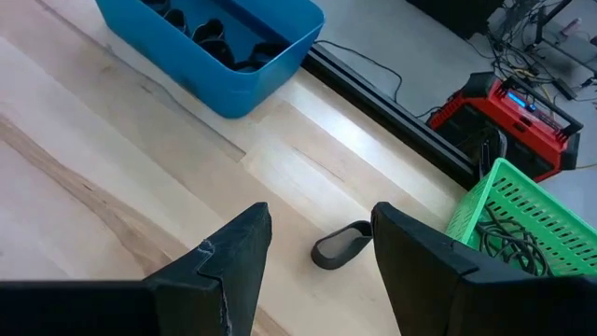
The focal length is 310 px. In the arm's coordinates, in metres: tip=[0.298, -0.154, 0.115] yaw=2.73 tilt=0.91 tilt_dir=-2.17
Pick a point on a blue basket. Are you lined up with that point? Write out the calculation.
Blue basket: pixel (219, 42)
Going straight down, the gripper lands at: (268, 279)
Gap right in the image: about -0.061 m
Gap up in the image: about 0.192 m
Image right, in the arm's axes = (cos(yaw), sin(yaw)) = (cos(2.73), sin(2.73)) = (-0.916, 0.400)
Image up, in the arm's axes = (-sin(yaw), cos(yaw)) = (-0.400, -0.916)
Move = gap right * image right + gap up * image up = -0.061 * (-0.916, 0.400) + 0.192 * (-0.400, -0.916) = (-0.021, -0.200) m
Goal = tip + move = (0.298, -0.154) + (-0.021, -0.200) = (0.277, -0.354) m
Distance to move = sqrt((-0.021)^2 + (-0.200)^2) = 0.201 m
Lined up (within 0.02 m)? 0.201 >= 0.02, so no
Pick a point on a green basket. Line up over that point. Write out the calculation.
Green basket: pixel (522, 219)
Going straight down, the gripper lands at: (268, 279)
Gap right in the image: about 0.231 m
Gap up in the image: about 0.060 m
Image right, in the arm's axes = (cos(yaw), sin(yaw)) = (cos(2.73), sin(2.73)) = (-0.916, 0.400)
Image up, in the arm's axes = (-sin(yaw), cos(yaw)) = (-0.400, -0.916)
Move = gap right * image right + gap up * image up = 0.231 * (-0.916, 0.400) + 0.060 * (-0.400, -0.916) = (-0.236, 0.037) m
Goal = tip + move = (0.298, -0.154) + (-0.236, 0.037) = (0.062, -0.117) m
Distance to move = sqrt((-0.236)^2 + 0.037^2) = 0.239 m
Lined up before moving (within 0.02 m)? 0.239 >= 0.02, so no
